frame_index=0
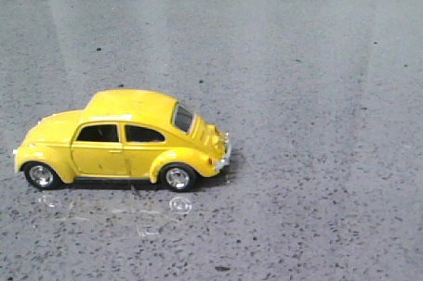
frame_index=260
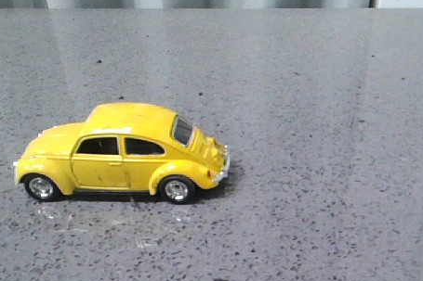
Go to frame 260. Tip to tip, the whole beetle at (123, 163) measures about 4.2 in.
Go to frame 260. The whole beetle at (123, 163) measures 1.9 in across.
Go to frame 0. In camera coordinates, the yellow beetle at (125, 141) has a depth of 8.8 in.
